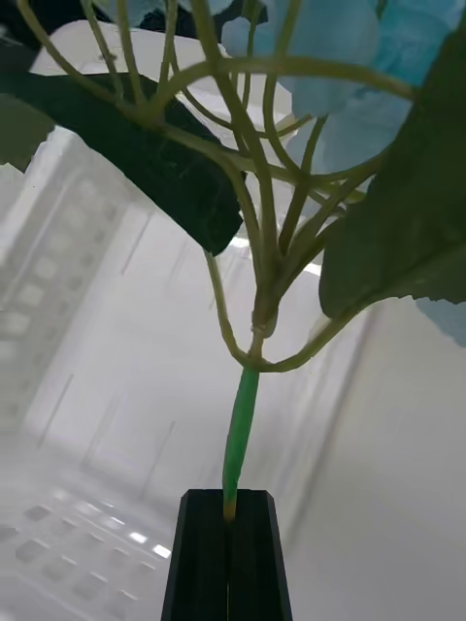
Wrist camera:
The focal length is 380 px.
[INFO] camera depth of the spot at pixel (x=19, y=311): 317 mm.
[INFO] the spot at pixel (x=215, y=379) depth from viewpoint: 337 mm.
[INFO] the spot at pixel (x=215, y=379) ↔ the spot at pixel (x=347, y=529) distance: 163 mm.
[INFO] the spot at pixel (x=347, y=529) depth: 308 mm.
